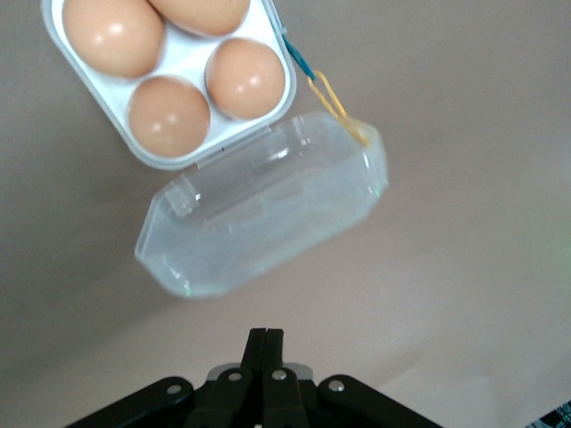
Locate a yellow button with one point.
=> not in this picture
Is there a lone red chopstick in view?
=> no
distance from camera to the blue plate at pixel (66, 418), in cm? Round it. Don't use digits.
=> can't see any blue plate
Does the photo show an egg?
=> yes
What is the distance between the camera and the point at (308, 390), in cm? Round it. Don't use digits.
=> twelve centimetres
